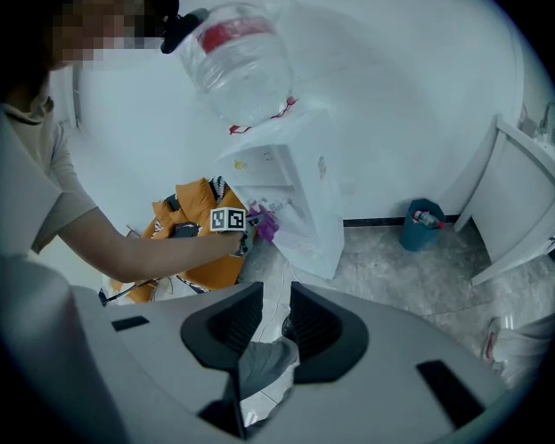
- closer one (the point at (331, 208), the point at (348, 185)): The point at (331, 208).
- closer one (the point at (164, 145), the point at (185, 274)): The point at (185, 274).
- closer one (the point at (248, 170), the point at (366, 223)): The point at (248, 170).
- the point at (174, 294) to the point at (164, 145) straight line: 152.3 centimeters.
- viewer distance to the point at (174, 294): 123.4 centimeters.
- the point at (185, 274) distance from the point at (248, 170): 63.6 centimeters.
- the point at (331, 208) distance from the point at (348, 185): 31.0 centimeters.
